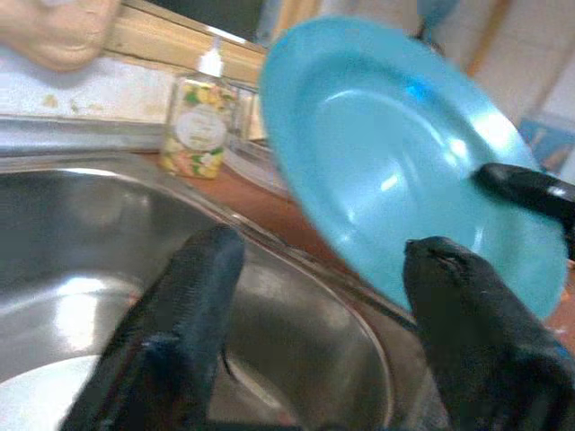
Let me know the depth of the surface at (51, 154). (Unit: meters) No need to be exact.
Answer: 0.39 m
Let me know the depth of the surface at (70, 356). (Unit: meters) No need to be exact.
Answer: 0.36 m
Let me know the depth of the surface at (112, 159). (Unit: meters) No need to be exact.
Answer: 0.42 m
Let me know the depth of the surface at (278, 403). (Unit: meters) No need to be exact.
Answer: 0.36 m
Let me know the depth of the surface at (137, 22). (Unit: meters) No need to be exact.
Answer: 0.47 m
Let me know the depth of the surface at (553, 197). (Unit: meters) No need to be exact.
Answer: 0.27 m
